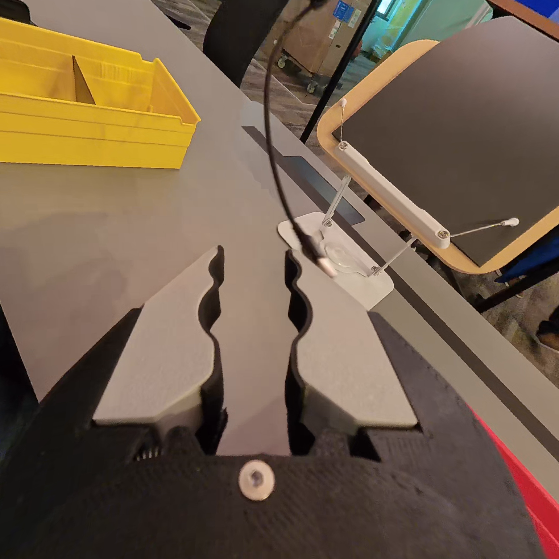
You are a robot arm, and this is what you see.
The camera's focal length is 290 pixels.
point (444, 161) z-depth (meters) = 0.432
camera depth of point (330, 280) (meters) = 0.111
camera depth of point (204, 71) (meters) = 0.888
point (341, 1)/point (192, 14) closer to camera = point (341, 1)
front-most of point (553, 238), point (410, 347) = point (410, 347)
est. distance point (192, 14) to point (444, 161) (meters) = 4.783
